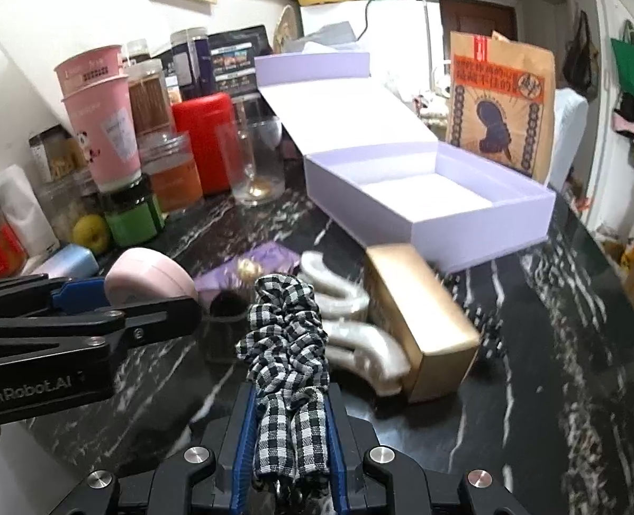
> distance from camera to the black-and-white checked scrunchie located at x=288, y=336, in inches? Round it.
Around 5 inches.
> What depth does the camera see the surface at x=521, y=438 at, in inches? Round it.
I'd estimate 5 inches.
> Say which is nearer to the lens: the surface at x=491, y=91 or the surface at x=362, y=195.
Looks like the surface at x=362, y=195.
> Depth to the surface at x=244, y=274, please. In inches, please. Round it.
Roughly 9 inches.
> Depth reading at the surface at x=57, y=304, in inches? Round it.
Around 5 inches.
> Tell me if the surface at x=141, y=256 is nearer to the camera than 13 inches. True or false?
true
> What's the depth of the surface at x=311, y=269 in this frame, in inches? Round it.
9 inches, roughly.
